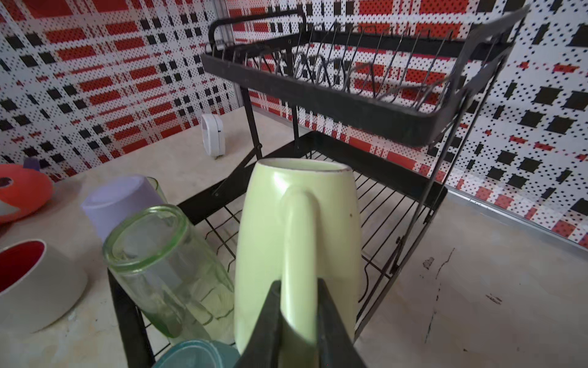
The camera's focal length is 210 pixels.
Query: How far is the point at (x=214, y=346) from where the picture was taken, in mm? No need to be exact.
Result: 145 mm
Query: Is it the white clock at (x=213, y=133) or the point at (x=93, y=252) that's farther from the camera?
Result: the white clock at (x=213, y=133)
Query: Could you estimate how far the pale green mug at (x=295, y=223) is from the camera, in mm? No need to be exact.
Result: 83 mm
